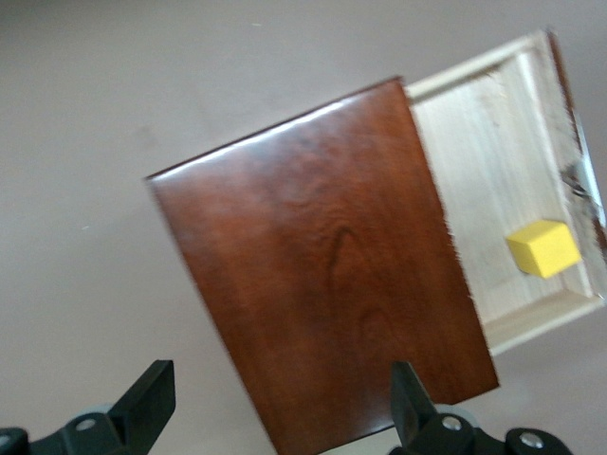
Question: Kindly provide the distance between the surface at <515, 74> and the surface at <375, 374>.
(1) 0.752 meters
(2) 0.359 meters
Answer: (2) 0.359 meters

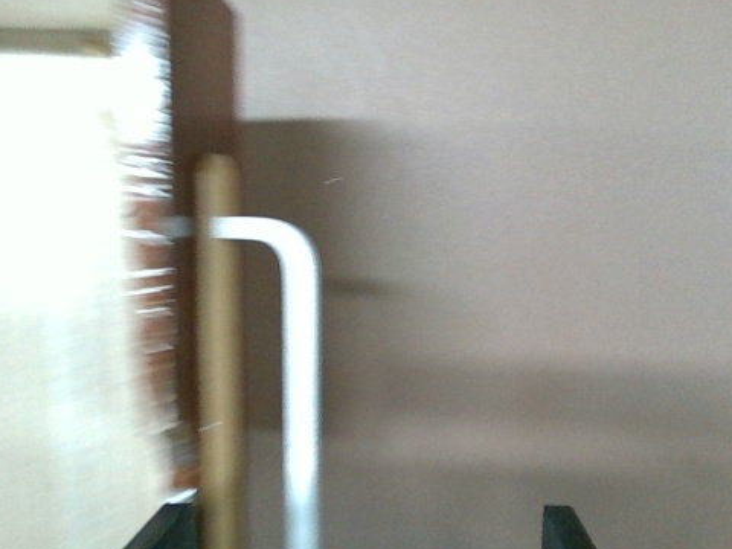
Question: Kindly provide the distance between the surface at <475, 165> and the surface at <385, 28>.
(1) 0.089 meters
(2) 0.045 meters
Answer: (1) 0.089 meters

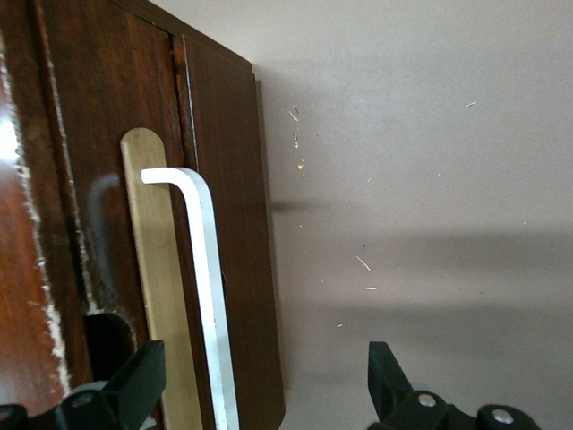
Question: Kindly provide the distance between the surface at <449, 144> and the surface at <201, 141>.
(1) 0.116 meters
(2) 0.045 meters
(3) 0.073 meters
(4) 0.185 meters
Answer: (4) 0.185 meters

